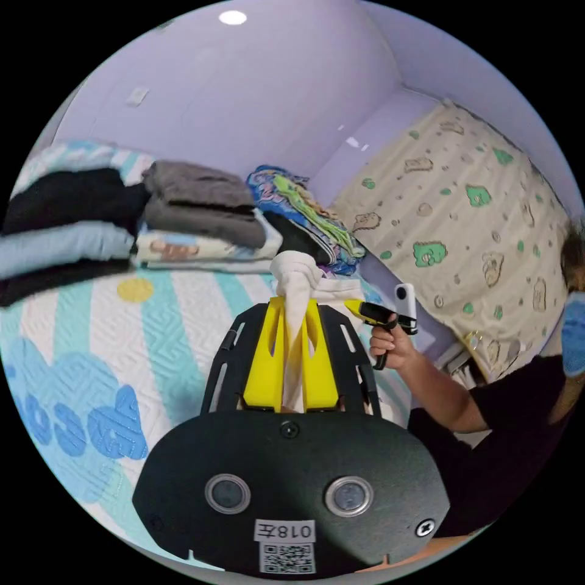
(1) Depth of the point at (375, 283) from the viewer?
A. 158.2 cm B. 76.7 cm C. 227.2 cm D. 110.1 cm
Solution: A.
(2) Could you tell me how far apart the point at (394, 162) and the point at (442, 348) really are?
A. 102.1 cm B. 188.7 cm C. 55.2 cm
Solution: B.
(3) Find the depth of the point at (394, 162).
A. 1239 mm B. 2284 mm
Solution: A.
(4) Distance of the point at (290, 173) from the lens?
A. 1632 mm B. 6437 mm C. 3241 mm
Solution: A.
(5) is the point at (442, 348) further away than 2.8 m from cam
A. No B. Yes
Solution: A.
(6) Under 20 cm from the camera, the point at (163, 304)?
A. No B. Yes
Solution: A.
